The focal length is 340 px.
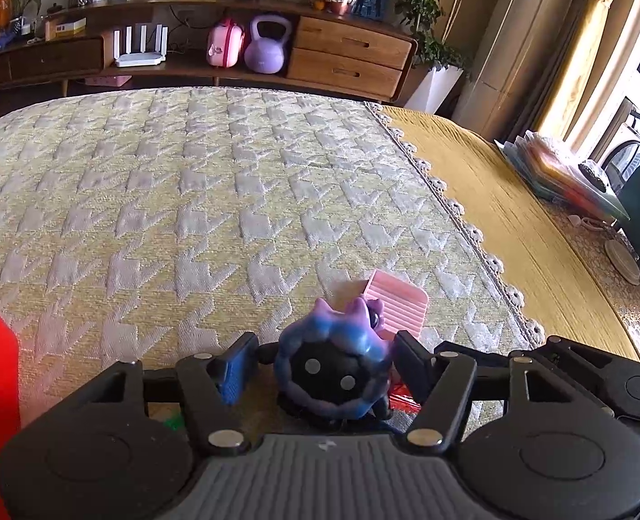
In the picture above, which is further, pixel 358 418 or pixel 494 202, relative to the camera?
pixel 494 202

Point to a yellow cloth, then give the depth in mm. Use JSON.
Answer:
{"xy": [511, 209], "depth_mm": 336}

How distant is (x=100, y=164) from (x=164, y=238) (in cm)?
11.2

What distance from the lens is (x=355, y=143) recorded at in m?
0.337

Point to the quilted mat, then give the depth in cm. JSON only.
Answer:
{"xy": [194, 191], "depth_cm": 23.4}

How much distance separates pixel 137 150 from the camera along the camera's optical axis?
0.831 ft

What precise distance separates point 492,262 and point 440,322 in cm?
9.4

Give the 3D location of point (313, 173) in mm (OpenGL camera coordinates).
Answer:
(-5, 74, -282)

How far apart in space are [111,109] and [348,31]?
122.5cm

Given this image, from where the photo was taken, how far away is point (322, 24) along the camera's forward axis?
113.3 cm

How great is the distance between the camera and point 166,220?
210 mm

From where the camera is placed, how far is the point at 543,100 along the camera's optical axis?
117.0 cm

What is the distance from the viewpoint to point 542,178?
38.5cm

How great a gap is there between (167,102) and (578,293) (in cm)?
47.9

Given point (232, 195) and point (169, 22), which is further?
point (169, 22)

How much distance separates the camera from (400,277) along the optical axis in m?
0.224

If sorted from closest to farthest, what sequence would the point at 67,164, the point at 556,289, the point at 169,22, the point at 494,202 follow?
the point at 67,164 < the point at 556,289 < the point at 494,202 < the point at 169,22

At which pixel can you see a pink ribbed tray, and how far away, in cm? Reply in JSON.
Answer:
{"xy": [395, 305], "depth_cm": 20.2}

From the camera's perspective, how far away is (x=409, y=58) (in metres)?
1.269

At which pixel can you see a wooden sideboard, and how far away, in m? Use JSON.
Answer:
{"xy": [348, 53], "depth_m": 1.238}

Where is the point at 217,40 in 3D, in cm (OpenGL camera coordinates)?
(-42.9, 90.5, -113.9)
